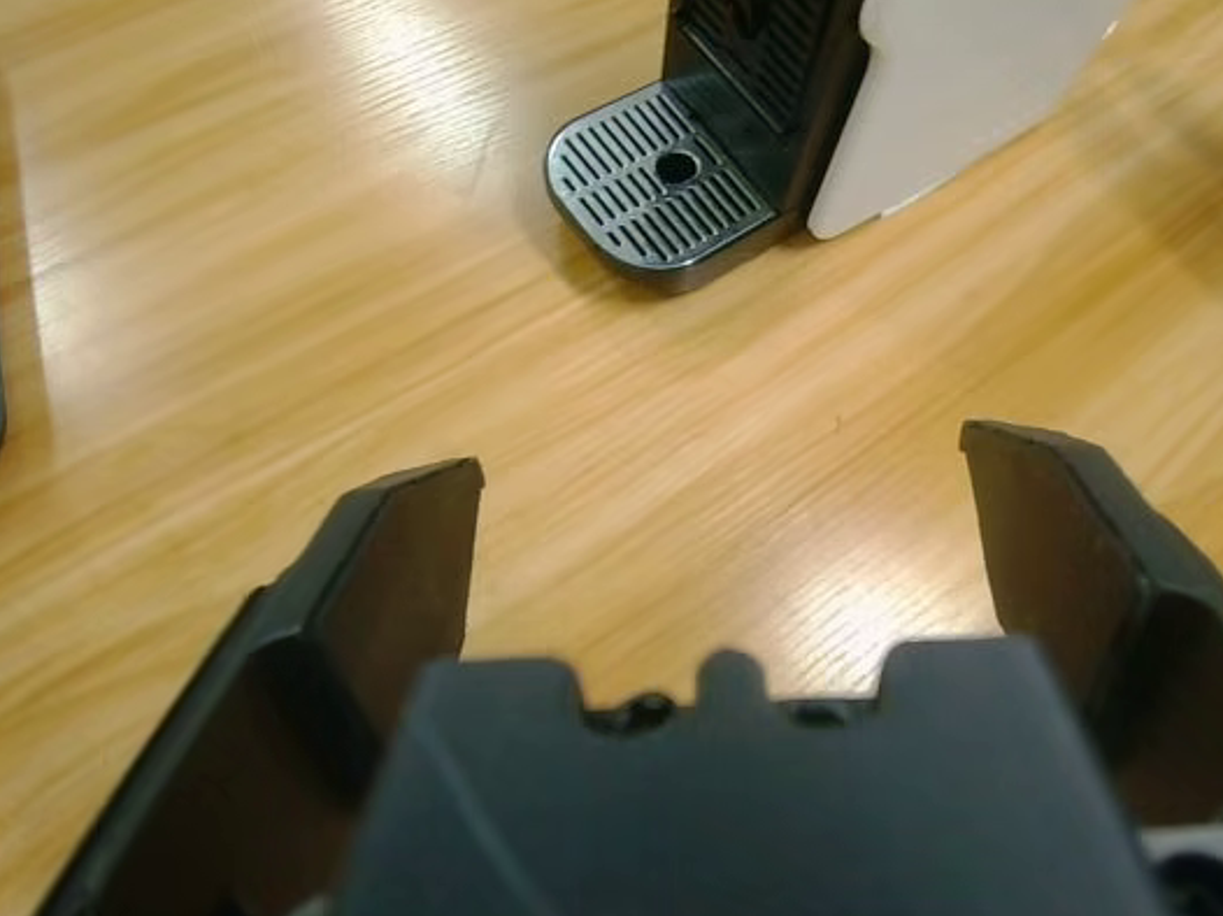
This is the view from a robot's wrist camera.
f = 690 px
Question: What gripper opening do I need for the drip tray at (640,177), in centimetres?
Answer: 8.3 cm

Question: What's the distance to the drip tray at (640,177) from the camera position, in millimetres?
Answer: 287 mm

